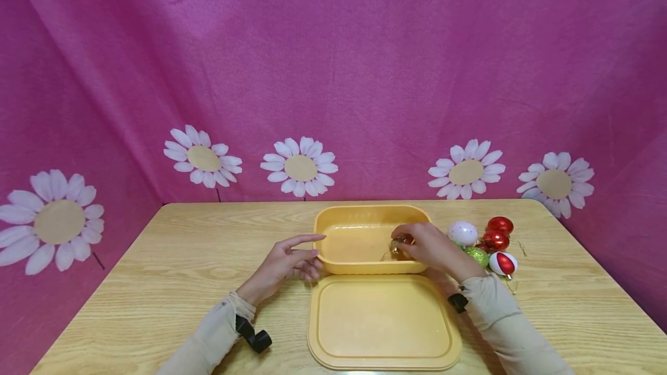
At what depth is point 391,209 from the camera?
0.610 m

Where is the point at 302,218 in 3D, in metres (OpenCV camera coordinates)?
(-0.068, 0.084, 0.652)

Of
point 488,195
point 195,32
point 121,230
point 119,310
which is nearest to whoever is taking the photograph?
point 195,32

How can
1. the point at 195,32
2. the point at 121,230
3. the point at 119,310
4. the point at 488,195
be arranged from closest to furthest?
1. the point at 195,32
2. the point at 119,310
3. the point at 121,230
4. the point at 488,195

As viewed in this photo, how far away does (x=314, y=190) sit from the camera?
2.213ft

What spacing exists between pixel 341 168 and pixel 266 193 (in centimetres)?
21.7

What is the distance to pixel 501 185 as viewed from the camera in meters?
0.651

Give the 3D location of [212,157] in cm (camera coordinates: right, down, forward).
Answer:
(-27.5, -7.9, 61.3)

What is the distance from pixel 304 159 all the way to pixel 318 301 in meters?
0.339

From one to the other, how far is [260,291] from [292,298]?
83mm

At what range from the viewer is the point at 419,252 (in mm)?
446

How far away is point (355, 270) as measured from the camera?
0.502 meters

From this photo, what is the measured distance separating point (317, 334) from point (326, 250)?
0.181m

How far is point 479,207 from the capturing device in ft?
2.161

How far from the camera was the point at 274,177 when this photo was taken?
0.657 m

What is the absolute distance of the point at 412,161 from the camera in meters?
0.607

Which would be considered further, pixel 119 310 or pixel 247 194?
pixel 247 194

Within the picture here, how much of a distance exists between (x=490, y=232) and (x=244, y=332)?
1.685 feet

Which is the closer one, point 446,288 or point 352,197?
point 446,288

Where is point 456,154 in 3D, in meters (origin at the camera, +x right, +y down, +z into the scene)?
(0.288, -0.085, 0.590)

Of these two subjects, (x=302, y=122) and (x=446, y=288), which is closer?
(x=446, y=288)

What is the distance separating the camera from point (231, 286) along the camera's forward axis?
1.668 ft

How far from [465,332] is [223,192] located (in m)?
0.615
